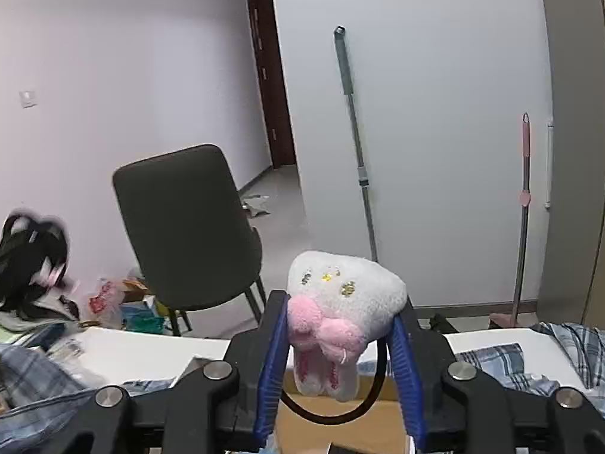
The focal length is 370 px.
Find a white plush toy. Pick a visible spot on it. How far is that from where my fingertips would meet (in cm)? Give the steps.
Where the fingertips would meet: pixel (336, 307), depth ≈ 12.9 cm
White plush toy: pixel (343, 299), depth ≈ 10.7 cm
Ahead = object depth − fingertip depth = 10.7 − 12.9 = -2.2 cm
Right of the fingertips ≈ 0.2 cm
Down from the fingertips ≈ -0.9 cm
Straight-line distance = √(ahead² + right² + down²) = √((-2.2)² + 0.2² + (-0.9)²) = 2.4 cm
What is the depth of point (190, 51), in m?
2.739
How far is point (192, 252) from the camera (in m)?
1.071
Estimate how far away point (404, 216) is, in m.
1.391
